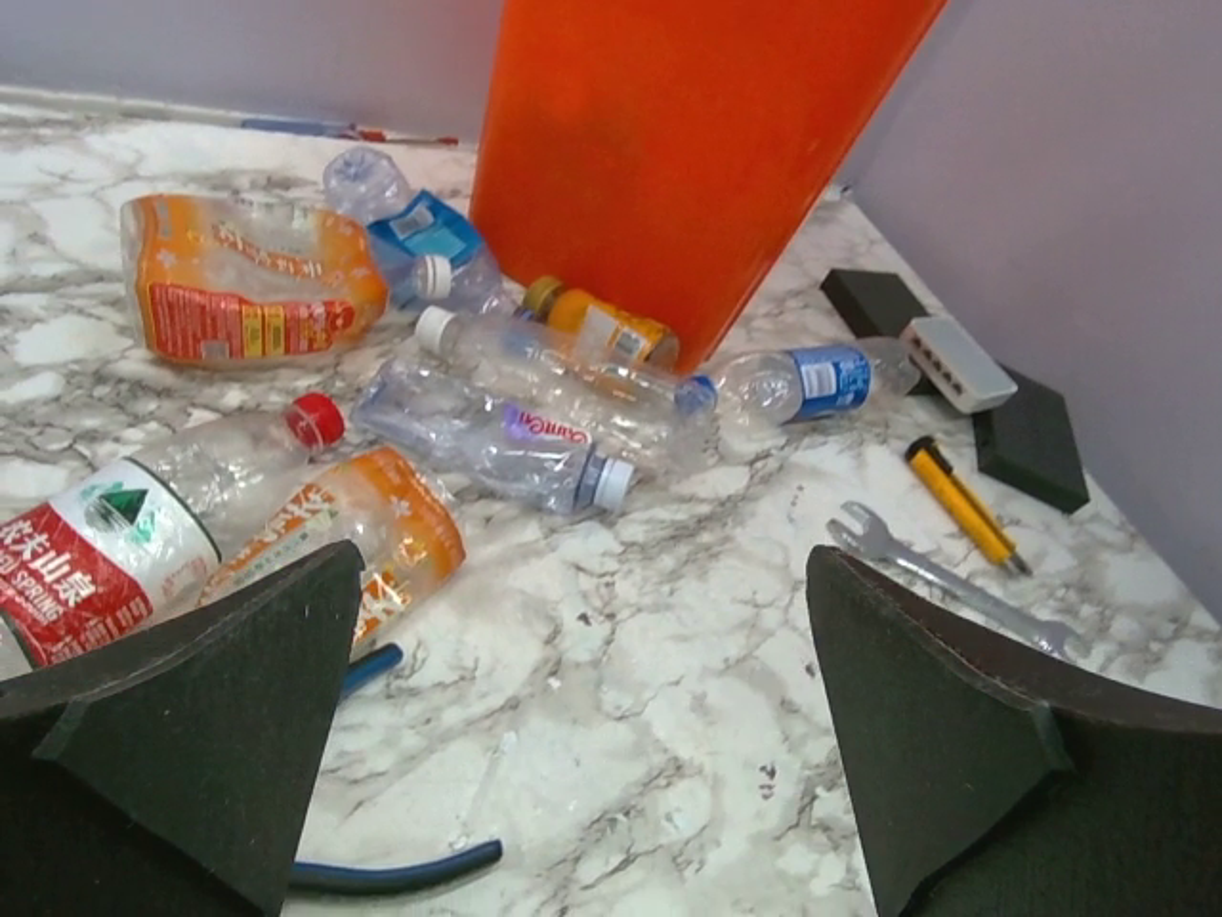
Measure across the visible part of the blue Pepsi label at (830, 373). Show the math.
Real span ≈ 5.3 cm
Endpoints: (830, 346), (830, 411)
Apparent span = 411 − 346 = 65 px
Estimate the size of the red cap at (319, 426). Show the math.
Real span ≈ 2.9 cm
Endpoints: (304, 396), (328, 444)
Apparent span = √((328 − 304)² + (444 − 396)²) = 54 px
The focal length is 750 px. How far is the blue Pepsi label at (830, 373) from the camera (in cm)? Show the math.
Distance from the camera = focal length × real span ÷ apparent span = 750 × 5.3 ÷ 65 = 61.2 cm
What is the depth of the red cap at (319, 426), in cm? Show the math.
Distance from the camera = focal length × real span ÷ apparent span = 750 × 2.9 ÷ 54 = 40.3 cm
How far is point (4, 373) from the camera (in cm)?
41.3
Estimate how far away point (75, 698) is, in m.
0.075
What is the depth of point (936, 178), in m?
0.901
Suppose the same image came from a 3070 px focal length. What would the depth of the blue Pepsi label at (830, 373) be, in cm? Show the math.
Distance from the camera = focal length × real span ÷ apparent span = 3070 × 5.3 ÷ 65 = 250.3 cm
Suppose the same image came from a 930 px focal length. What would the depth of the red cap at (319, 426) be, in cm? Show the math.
Distance from the camera = focal length × real span ÷ apparent span = 930 × 2.9 ÷ 54 = 49.9 cm
